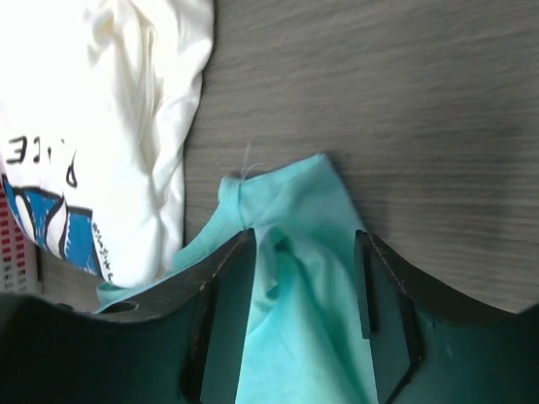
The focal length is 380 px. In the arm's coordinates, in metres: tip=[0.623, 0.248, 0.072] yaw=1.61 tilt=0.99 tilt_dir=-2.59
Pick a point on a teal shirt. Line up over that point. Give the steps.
Teal shirt: pixel (307, 370)
Going straight down, the gripper lands at: (352, 230)
Error right in the image ~ -0.007 m
Error up in the image ~ -0.060 m
Image right, in the arm's axes = (cos(yaw), sin(yaw)) = (cos(1.61), sin(1.61)) = (-0.039, 0.999)
Image up, in the arm's axes = (-sin(yaw), cos(yaw)) = (-0.999, -0.039)
Move = error right * image right + error up * image up = -0.007 * (-0.039, 0.999) + (-0.060) * (-0.999, -0.039) = (0.060, -0.005) m
Target = tip + move = (0.623, 0.248) + (0.060, -0.005) = (0.683, 0.243) m
Length of the move = sqrt(0.060**2 + (-0.005)**2) = 0.060 m
Lined up already (within 0.02 m)? 0.060 >= 0.02, so no
